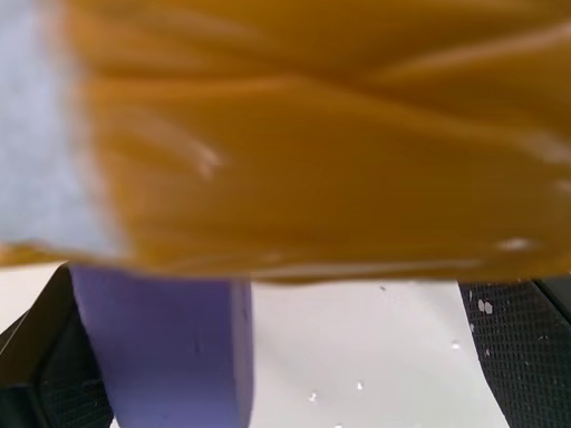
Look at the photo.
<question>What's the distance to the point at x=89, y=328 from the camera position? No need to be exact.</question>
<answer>Estimated at 65 mm.</answer>
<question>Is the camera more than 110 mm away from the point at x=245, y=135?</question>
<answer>no</answer>
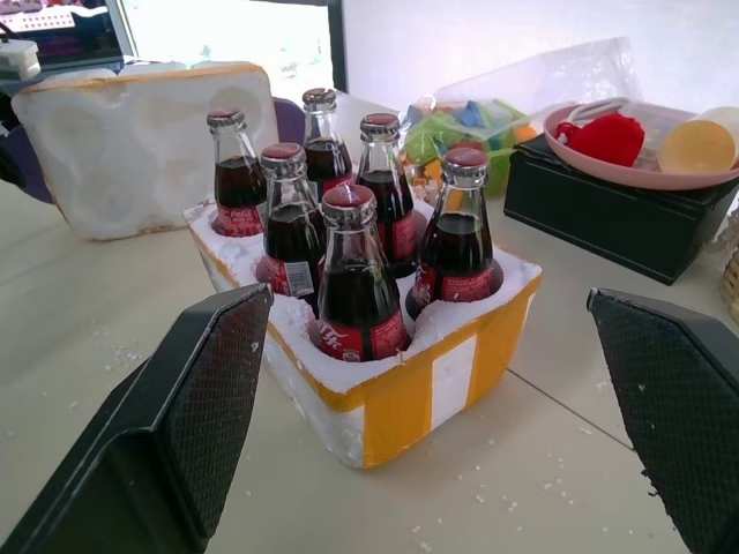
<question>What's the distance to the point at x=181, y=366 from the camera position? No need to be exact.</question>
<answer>Estimated at 64 mm.</answer>
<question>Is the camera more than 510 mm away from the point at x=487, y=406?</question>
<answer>no</answer>
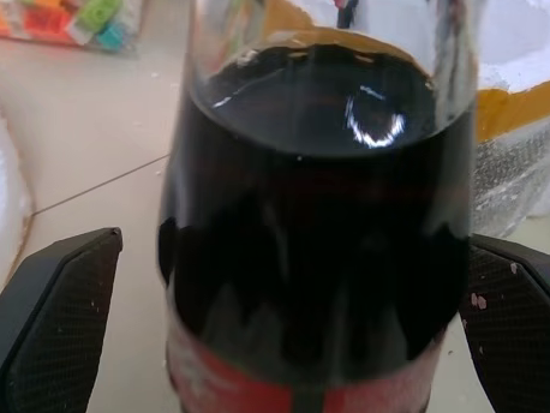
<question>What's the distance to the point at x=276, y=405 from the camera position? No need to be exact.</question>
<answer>Estimated at 69 mm.</answer>
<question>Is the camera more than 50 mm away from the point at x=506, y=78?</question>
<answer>yes</answer>
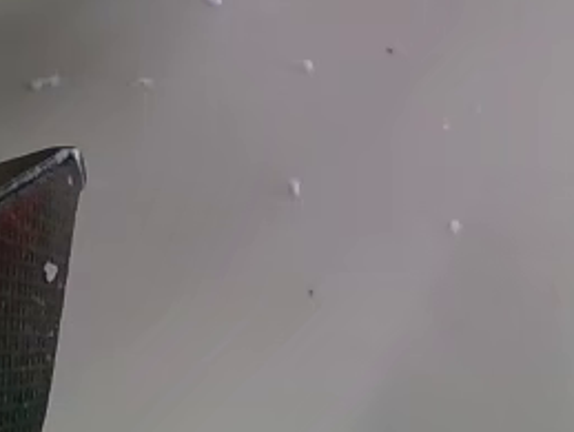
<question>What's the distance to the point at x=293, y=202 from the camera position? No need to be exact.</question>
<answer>Estimated at 218 mm.</answer>
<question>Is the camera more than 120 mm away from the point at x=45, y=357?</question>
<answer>no</answer>
